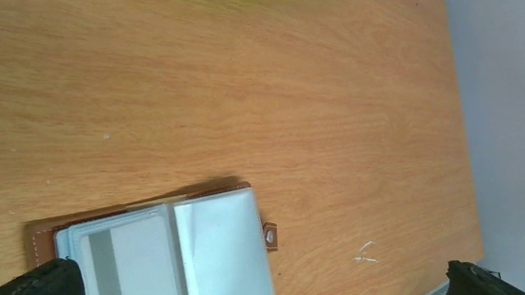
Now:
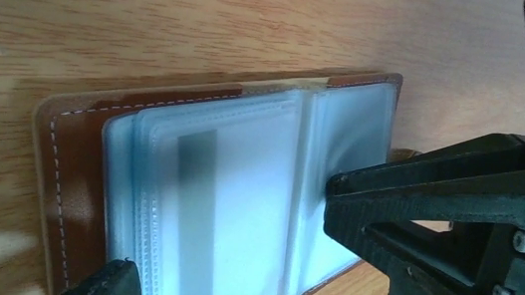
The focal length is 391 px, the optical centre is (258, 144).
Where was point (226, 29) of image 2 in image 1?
[115, 183]
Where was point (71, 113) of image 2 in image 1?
[41, 232]
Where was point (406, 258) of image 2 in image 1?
moved
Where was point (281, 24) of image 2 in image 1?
[148, 174]
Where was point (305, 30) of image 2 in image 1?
[164, 173]
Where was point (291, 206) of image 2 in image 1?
[176, 269]
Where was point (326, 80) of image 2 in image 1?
[187, 196]
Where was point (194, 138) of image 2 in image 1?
[100, 234]
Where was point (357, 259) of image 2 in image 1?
out of view
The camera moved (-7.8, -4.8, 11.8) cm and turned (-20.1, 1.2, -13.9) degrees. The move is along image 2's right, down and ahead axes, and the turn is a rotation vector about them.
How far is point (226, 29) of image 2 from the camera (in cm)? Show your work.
In image 1: (115, 183)
Lens distortion: small
With the camera's turn undone = (115, 183) rotated by (20.1, -1.2, 13.9) degrees = (111, 5)
Parallax in x = 111 - 226 = -115 px
Pixels from centre = 111 - 258 = -147 px
Depth = (focal length * move right - pixels from centre * move ahead) / parallax = (391 * (-7.8) - (-147) * 11.8) / (-115) = (-3049.8 - (-1734.6)) / (-115) = -1315.2 / (-115) = 11.4 cm
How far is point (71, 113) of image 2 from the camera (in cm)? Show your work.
In image 1: (41, 232)
Lens distortion: small
With the camera's turn undone = (41, 232) rotated by (20.1, -1.2, 13.9) degrees = (30, 38)
Parallax in y = 38 - 113 = -75 px
Pixels from centre = 38 - 144 = -106 px
Depth = (focal length * move down - pixels from centre * move ahead) / parallax = (391 * (-4.8) - (-106) * 11.8) / (-75) = (-1876.8 - (-1250.8)) / (-75) = -626 / (-75) = 8.3 cm
